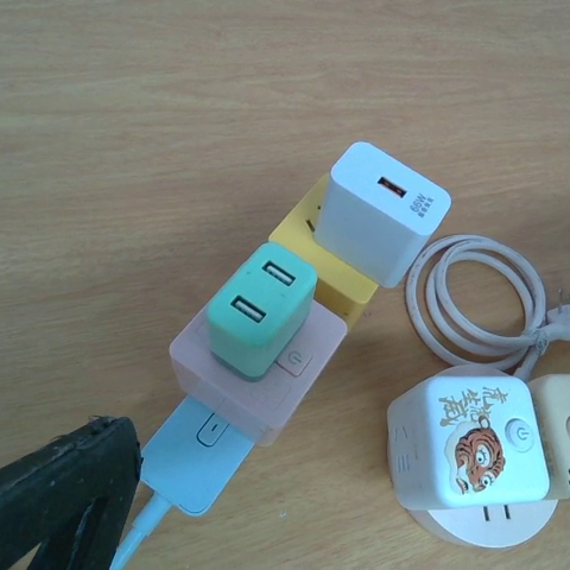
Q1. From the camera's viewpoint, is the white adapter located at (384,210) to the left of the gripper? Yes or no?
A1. no

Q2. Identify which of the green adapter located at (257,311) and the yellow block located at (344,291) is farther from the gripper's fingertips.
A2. yellow block

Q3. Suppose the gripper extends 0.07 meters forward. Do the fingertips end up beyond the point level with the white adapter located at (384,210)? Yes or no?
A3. no

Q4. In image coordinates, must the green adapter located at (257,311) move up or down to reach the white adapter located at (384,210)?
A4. up

